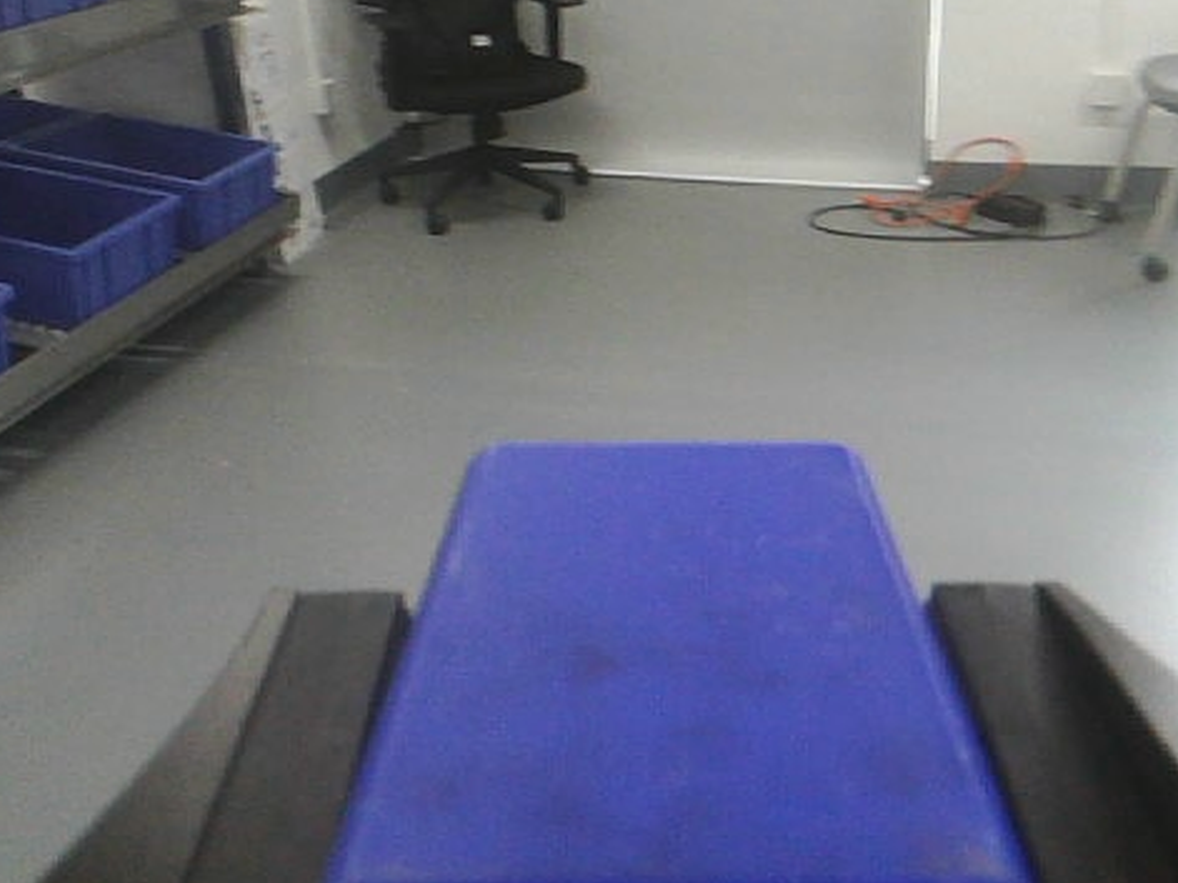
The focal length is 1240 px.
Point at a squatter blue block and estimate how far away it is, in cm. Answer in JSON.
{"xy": [676, 744], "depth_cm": 8.6}
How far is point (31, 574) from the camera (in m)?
1.915
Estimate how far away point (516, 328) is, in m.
2.723
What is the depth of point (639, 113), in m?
3.637
